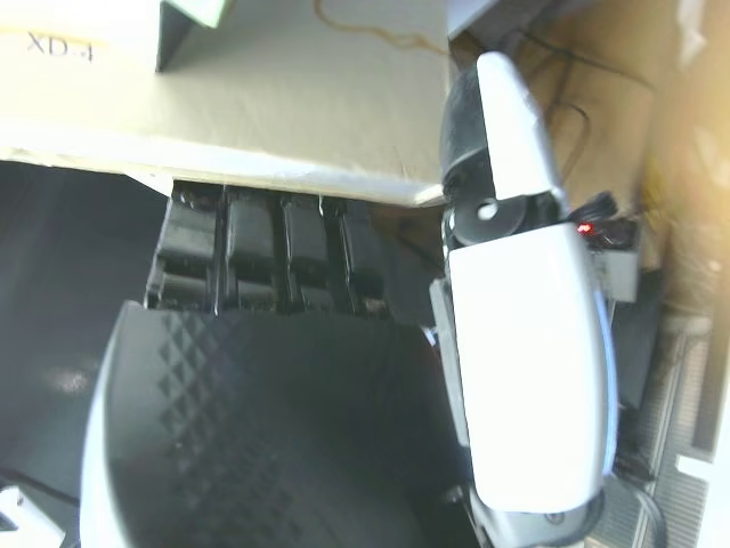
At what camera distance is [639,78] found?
0.555 m

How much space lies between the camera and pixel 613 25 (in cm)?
59.1

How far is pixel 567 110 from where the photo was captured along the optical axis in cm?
61.8

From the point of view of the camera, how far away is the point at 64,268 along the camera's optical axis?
52.3 cm

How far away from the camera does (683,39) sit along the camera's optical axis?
54.3 centimetres

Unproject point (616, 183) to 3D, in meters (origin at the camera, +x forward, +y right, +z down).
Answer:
(0.537, 0.343, -0.169)

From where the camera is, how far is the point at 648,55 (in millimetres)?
554

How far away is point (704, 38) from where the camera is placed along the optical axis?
0.541m

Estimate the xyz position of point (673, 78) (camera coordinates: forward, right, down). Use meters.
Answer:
(0.557, 0.451, -0.339)

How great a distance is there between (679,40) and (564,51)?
0.169 metres

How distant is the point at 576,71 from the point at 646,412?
1.970m

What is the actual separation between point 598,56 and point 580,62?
0.029 m

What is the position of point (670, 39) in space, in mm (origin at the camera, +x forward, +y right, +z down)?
(546, 439, -392)

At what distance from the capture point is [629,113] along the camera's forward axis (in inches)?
21.73

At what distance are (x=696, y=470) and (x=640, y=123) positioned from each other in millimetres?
635

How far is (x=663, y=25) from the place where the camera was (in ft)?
1.794
